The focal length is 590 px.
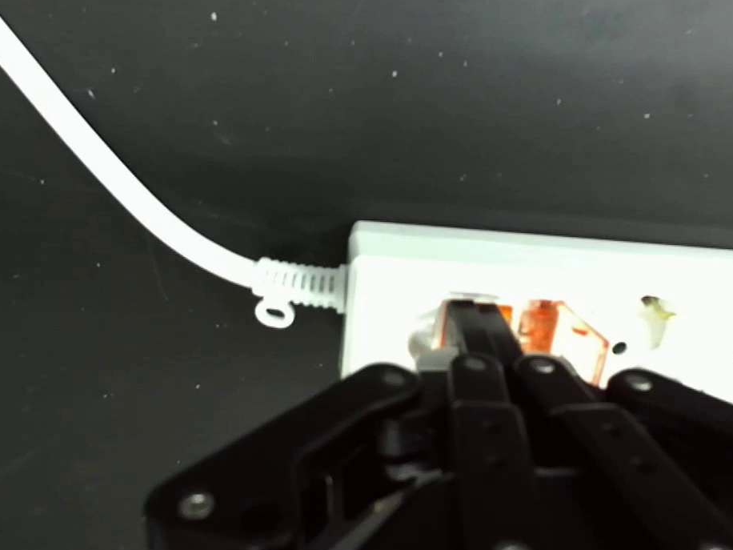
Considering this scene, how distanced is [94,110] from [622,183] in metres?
0.172

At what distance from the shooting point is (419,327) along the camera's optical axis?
0.590 ft

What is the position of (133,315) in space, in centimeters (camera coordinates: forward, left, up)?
(21.1, 8.4, -1.4)

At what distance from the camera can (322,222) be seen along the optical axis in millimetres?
199

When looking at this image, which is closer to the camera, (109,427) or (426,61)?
(426,61)

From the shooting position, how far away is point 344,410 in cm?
10.9

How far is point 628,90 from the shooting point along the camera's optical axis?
0.607 feet

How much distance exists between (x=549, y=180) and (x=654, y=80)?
43 millimetres

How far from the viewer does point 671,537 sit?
7.2 cm

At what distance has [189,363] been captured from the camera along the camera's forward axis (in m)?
0.219

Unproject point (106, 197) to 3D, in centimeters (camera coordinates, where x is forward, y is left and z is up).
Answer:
(19.5, 8.6, 2.6)

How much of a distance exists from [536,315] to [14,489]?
216 millimetres

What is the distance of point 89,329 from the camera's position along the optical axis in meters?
0.213

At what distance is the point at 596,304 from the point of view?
18.3 centimetres

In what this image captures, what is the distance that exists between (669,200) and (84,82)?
193 millimetres

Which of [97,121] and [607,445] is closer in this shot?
[607,445]

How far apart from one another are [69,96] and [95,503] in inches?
6.35

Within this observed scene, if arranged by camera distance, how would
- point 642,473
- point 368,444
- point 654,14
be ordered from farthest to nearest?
point 654,14
point 368,444
point 642,473

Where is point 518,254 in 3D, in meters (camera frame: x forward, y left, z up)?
(0.186, -0.048, 0.007)

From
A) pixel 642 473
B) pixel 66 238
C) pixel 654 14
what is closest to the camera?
pixel 642 473

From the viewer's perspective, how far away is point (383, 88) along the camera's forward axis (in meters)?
0.184

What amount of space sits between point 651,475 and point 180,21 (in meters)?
0.169

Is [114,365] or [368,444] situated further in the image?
[114,365]
